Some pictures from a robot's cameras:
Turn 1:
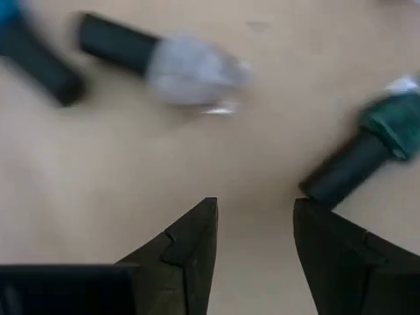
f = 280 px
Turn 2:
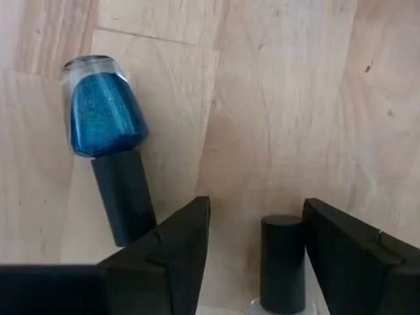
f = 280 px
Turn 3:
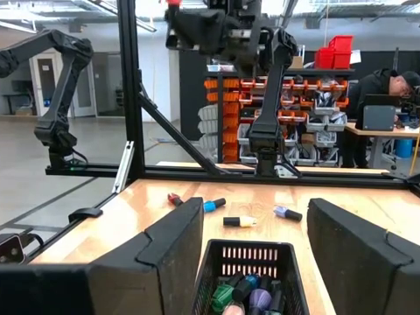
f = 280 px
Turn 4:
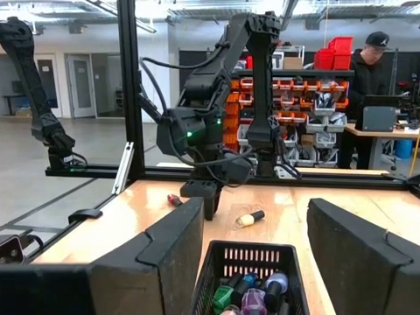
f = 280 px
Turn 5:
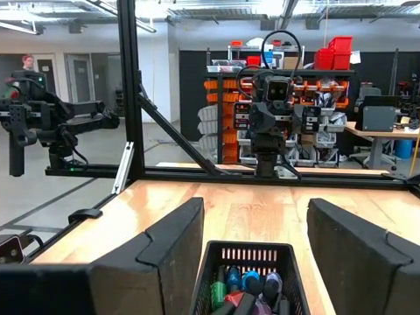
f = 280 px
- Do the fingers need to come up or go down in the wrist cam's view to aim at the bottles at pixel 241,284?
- To be aimed dead at the bottles at pixel 241,284, I should move in my camera view down.
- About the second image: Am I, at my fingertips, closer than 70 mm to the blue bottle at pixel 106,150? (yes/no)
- Yes.
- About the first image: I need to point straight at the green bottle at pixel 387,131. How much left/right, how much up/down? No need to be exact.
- Aligning the claw with the green bottle at pixel 387,131 in the gripper's frame takes 46 mm right and 31 mm up.
